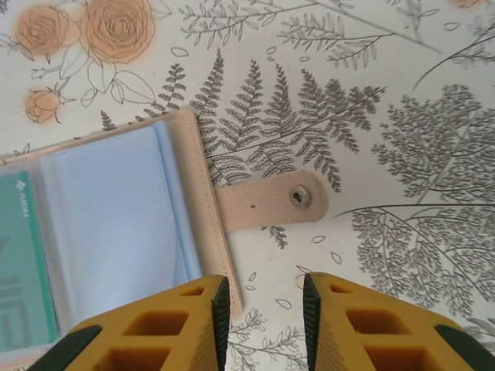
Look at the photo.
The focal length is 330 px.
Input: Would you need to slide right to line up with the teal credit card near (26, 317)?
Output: Nope
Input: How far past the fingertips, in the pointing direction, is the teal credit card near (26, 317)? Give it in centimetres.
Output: About 4.4 cm
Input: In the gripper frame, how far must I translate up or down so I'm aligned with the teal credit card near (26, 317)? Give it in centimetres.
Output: Down: 6.4 cm
